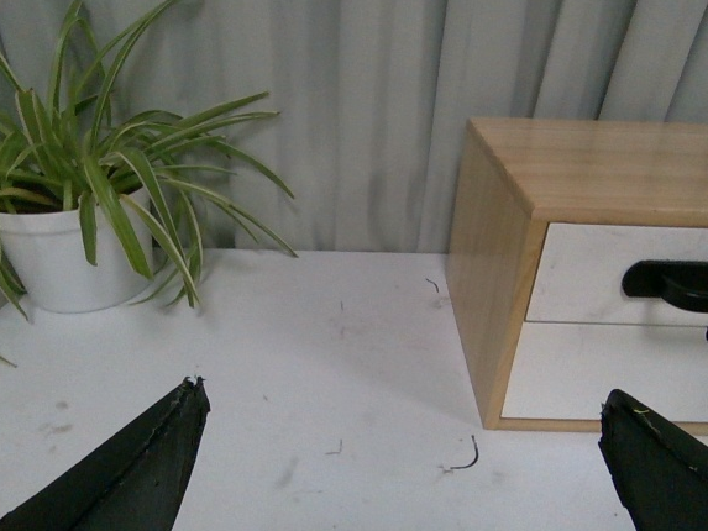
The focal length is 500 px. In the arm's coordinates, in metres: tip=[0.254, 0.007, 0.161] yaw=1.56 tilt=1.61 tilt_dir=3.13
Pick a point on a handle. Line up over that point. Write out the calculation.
Handle: at (704, 287)
Going straight down, the gripper lands: below the picture
Offset right in the picture ≈ 0.237 m
Offset up in the picture ≈ 0.216 m
Picture right, in the arm's axes = (cos(yaw), sin(yaw)) = (cos(1.56), sin(1.56)) = (0.011, 1.000)
Picture up, in the arm's axes = (-sin(yaw), cos(yaw)) = (-1.000, 0.011)
Move = offset right × picture right + offset up × picture up = 0.237 × (0.011, 1.000) + 0.216 × (-1.000, 0.011) = (-0.213, 0.239) m
New position = tip + move = (0.254, 0.007) + (-0.213, 0.239) = (0.041, 0.246) m
Distance to move = √((-0.213)² + 0.239²) = 0.320 m
Lined up to begin with (within 0.02 m)? 0.320 ≥ 0.02, so no
